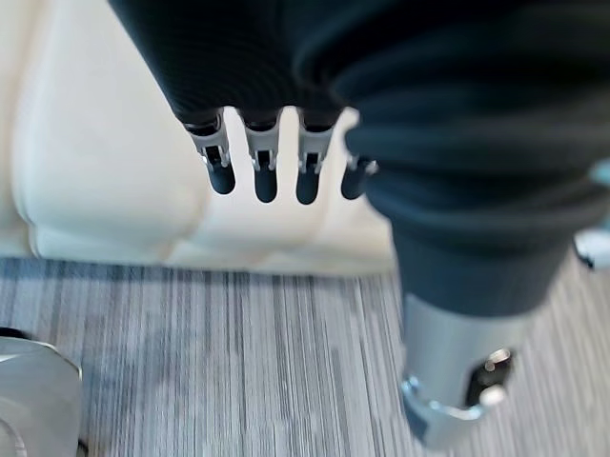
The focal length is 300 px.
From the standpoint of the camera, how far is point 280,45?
68 mm

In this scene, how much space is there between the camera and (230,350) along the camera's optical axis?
0.756 meters

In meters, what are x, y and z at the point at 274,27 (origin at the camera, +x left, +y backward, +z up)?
(0.008, -0.064, 0.047)

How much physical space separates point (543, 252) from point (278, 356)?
31.75 inches

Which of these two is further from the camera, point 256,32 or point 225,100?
point 225,100

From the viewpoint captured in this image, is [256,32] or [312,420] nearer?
[256,32]

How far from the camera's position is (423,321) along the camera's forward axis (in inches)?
2.78

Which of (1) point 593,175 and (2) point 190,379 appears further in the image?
(2) point 190,379

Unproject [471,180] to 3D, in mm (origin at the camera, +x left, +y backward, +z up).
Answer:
(-28, -53, 11)

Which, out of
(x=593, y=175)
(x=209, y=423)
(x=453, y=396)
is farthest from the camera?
(x=209, y=423)

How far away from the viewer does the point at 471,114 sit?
4.8 centimetres

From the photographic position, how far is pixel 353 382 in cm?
85.0

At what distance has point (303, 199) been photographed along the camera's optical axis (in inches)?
9.79

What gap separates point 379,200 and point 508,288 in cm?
3.1

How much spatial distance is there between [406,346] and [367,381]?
87.6 cm

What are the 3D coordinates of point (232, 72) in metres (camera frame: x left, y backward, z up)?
(0.022, -0.083, 0.048)

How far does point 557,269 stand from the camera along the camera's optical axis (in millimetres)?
62

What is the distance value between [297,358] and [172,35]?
0.826 m

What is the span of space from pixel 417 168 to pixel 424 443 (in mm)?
102

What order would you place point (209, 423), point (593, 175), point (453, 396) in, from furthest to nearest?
point (209, 423)
point (453, 396)
point (593, 175)

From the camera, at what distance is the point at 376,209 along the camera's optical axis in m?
0.070

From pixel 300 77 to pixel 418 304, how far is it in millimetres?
62

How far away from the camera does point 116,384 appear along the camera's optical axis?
0.642 meters
